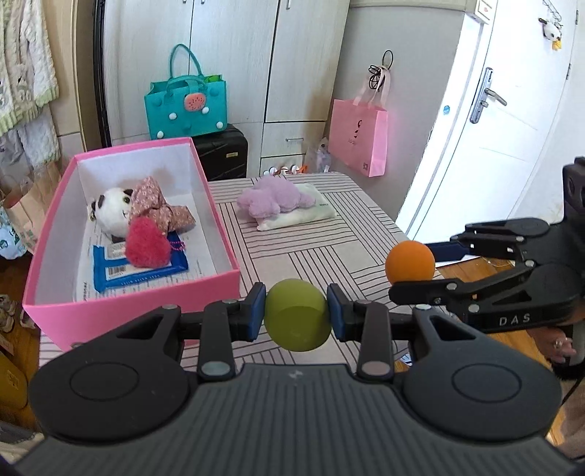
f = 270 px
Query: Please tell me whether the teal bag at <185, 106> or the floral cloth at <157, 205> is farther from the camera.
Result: The teal bag, it's more distant.
